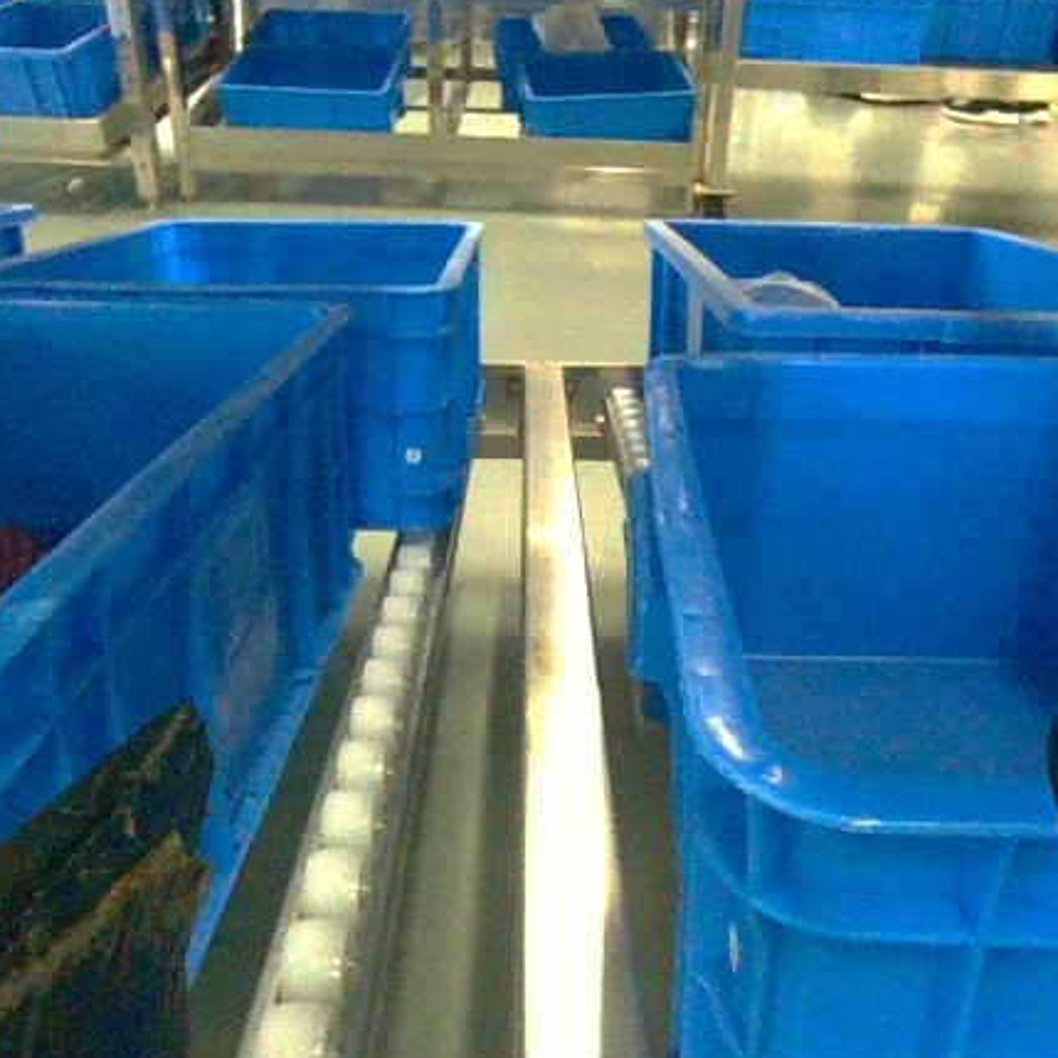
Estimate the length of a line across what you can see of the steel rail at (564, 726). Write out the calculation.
Physical span ~ 3.7 cm
Edge pixels: (524, 726), (602, 726)
Apparent span = 602 - 524 = 78 px
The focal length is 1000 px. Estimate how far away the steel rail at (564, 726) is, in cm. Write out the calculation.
Depth = focal length * physical span / apparent span = 1000 * 3.7 / 78 = 47.4 cm
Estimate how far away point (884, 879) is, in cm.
17.5
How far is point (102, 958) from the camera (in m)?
0.076
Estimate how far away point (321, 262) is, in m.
0.982
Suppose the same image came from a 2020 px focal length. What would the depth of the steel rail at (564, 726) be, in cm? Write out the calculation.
Depth = focal length * physical span / apparent span = 2020 * 3.7 / 78 = 95.8 cm
